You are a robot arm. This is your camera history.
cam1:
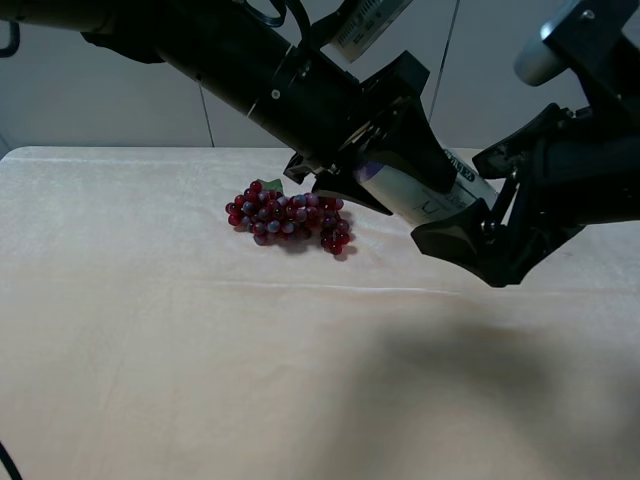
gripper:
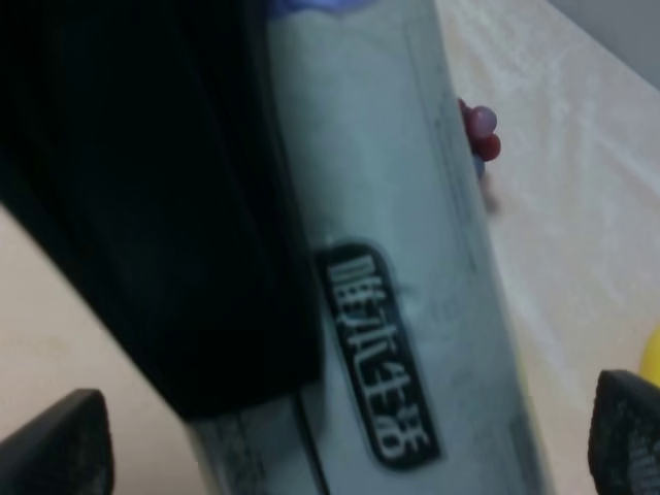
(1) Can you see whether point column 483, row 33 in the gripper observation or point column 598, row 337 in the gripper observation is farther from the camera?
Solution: point column 483, row 33 in the gripper observation
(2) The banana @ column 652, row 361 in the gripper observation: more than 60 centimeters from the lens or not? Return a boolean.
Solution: false
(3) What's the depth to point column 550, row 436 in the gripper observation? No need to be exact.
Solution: about 34 centimeters
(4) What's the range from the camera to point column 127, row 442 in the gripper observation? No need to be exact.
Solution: about 31 centimeters
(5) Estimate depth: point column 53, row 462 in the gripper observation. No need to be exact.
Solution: about 9 centimeters
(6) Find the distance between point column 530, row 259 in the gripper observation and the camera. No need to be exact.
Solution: about 39 centimeters
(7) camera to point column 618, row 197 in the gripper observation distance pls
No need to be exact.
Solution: about 42 centimeters
